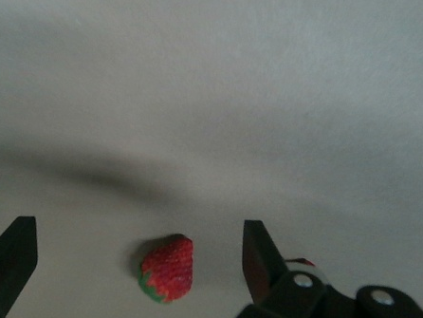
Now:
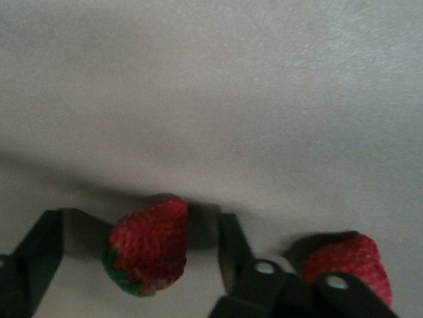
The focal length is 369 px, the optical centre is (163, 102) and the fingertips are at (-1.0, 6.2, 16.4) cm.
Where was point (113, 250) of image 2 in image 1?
[145, 274]
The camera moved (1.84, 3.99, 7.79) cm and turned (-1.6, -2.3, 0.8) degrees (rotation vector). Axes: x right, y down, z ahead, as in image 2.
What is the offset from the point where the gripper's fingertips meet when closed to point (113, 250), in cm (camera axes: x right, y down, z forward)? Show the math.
Same point in image 1: (145, 274)
Lens distortion: small
Corrected for the turn = (145, 274) rotated by (1.6, 2.3, -0.8) degrees = (162, 262)
Shift in x = 162 - 113 = 49 px
Pixels from centre = 162 - 163 = -1 px
Depth = (focal length * move right - pixels from centre * move ahead) / shift = (369 * 1.84 - (-1) * 7.79) / 49 = (678.96 - (-7.79)) / 49 = 686.75 / 49 = 14.0 cm
Right of the camera = (x - centre x) * depth / focal length = (113 - 163) * 14.0 / 369 = -1.9 cm
Down from the camera = (y - centre y) * depth / focal length = (250 - 102) * 14.0 / 369 = 5.6 cm
Offset = (right, down, depth) - fingertips = (-1.9, 5.6, 14.0) - (-1.0, 6.2, 16.4) = (-0.9, -0.6, -2.4) cm
Between the fingers? yes
